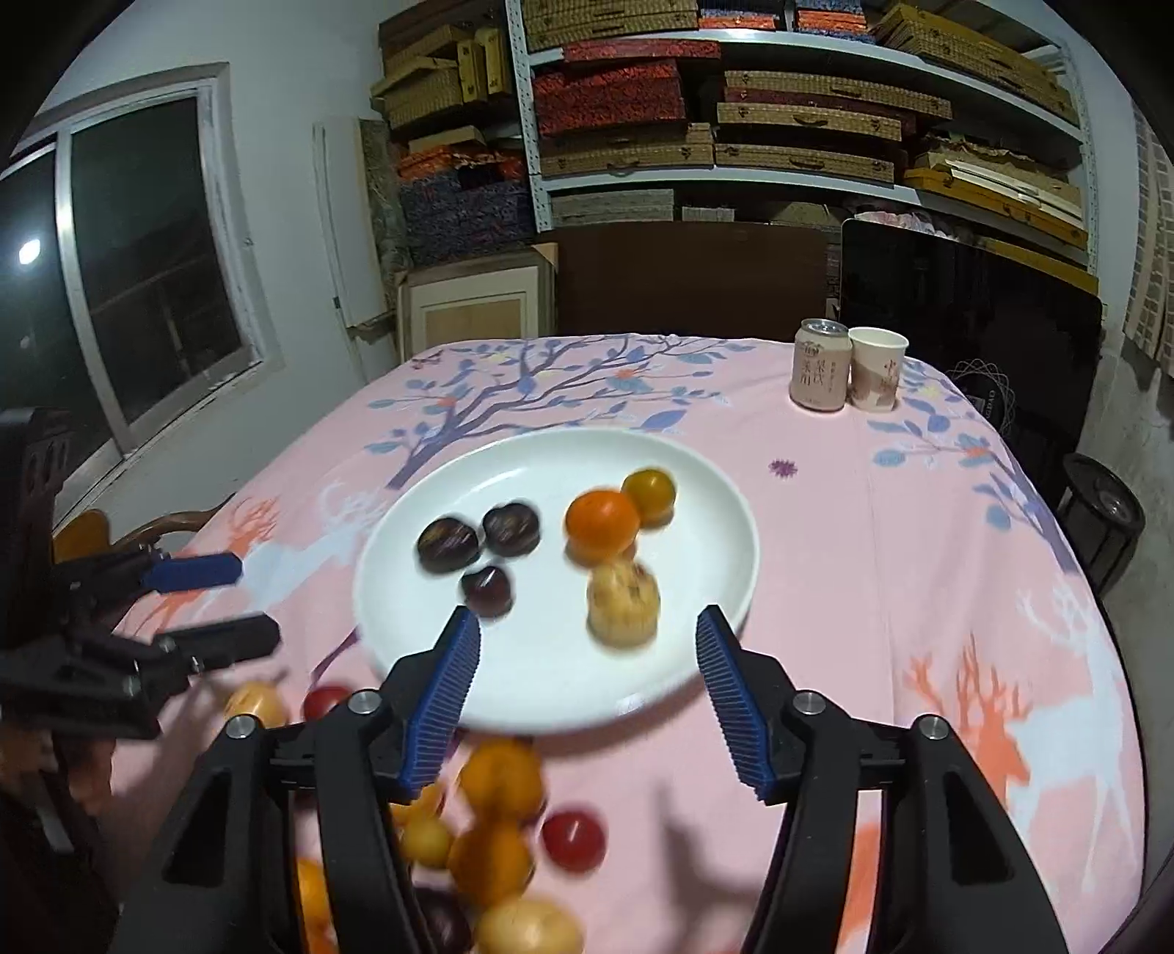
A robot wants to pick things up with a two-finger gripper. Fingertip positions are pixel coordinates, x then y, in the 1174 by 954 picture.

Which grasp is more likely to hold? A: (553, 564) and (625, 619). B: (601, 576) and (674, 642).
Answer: B

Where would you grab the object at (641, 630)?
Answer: [[572, 618], [677, 609]]

